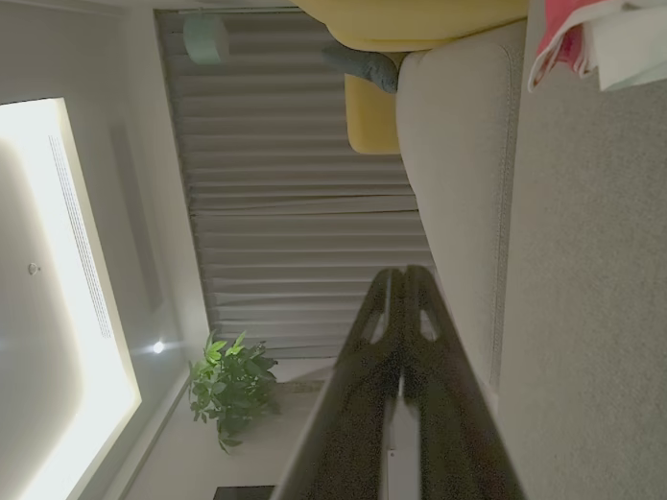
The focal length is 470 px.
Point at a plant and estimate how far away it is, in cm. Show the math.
Pixel: (229, 375)
Opposite edges: (195, 415), (265, 356)
Apparent span = sqrt((265 - 195)**2 + (415 - 356)**2) = 92 px
True span ~ 71.2 cm
Distance = focal length * true span / apparent span = 470 * 71.2 / 92 = 363.7 cm
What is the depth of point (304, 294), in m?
4.253
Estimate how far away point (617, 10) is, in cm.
13.1
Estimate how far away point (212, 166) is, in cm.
383.0
